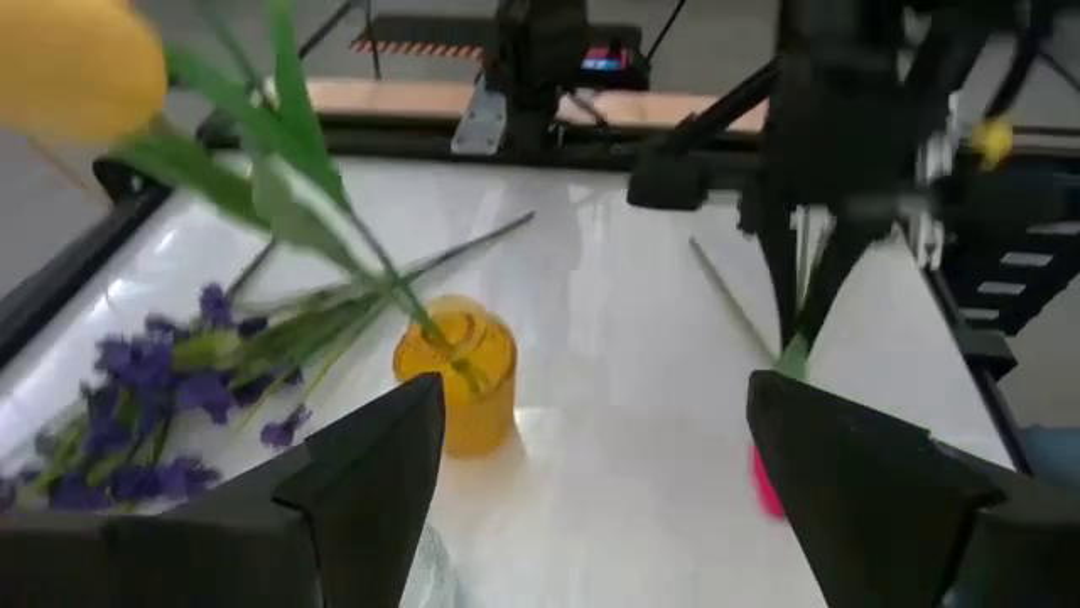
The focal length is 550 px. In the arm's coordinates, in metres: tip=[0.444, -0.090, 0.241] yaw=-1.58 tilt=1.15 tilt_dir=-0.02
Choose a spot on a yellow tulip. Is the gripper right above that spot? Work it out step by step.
Yellow tulip: at (85, 81)
Going straight down, the gripper lands: below the image
Error right in the image ≈ -0.106 m
Error up in the image ≈ 0.048 m
Image right, in the arm's axes = (cos(yaw), sin(yaw)) = (cos(-1.58), sin(-1.58)) = (-0.009, -1.000)
Image up, in the arm's axes = (-sin(yaw), cos(yaw)) = (1.000, -0.009)
Move = error right * image right + error up * image up = -0.106 * (-0.009, -1.000) + 0.048 * (1.000, -0.009) = (0.049, 0.106) m
New position = tip + move = (0.444, -0.090) + (0.049, 0.106) = (0.493, 0.016) m
Distance to move = sqrt(0.049^2 + 0.106^2) = 0.117 m
Lined up (within 0.02 m)? 0.117 >= 0.02, so no
